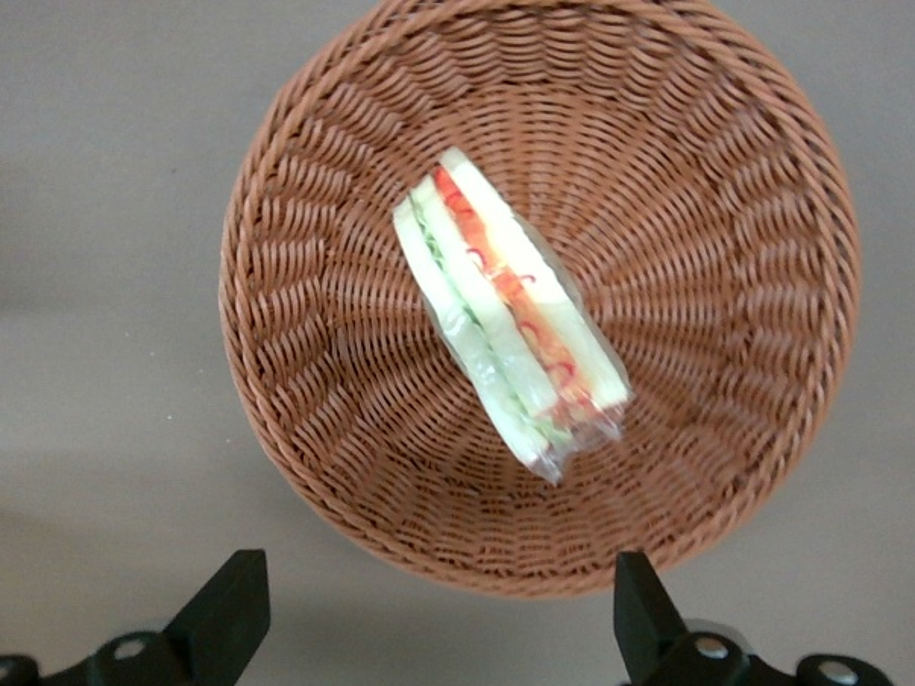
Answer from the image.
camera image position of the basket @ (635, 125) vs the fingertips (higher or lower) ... higher
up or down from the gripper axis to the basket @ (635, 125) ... up
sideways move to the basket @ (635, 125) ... 8 cm right
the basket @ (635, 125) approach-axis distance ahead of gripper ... 15 cm
